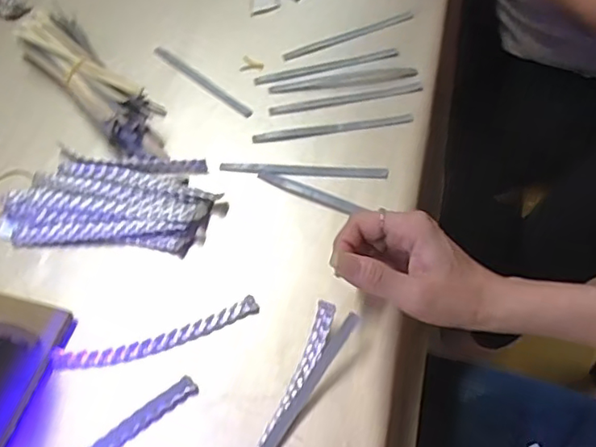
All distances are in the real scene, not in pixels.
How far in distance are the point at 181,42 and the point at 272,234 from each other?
0.26 m

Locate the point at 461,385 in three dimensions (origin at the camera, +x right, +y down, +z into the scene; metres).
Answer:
(0.140, 0.138, 0.489)

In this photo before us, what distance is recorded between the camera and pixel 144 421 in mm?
381

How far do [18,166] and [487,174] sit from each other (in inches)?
22.57

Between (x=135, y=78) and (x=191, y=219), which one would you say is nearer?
(x=191, y=219)

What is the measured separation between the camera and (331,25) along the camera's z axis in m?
0.61

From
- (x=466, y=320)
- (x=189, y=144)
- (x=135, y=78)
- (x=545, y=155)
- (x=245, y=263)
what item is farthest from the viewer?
(x=545, y=155)

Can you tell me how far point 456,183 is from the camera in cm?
79.6

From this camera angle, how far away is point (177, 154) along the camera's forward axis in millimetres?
508

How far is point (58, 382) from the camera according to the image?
403 millimetres

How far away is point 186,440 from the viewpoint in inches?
14.78

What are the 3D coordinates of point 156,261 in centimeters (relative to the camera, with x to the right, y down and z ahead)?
(-11.4, 3.0, 46.0)

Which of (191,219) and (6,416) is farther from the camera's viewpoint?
(191,219)

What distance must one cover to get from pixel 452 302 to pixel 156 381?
0.21 meters

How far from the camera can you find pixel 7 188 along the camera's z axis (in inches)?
19.85

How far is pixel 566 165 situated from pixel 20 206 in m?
0.63

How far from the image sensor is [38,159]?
0.52 meters

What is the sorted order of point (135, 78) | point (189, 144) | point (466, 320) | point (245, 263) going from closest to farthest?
point (466, 320) → point (245, 263) → point (189, 144) → point (135, 78)

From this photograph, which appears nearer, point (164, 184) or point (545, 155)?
point (164, 184)

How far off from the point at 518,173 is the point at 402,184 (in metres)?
0.35

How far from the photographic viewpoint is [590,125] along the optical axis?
692mm

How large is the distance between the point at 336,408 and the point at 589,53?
0.55 meters

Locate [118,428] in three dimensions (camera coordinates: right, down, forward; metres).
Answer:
(-0.119, 0.136, 0.381)
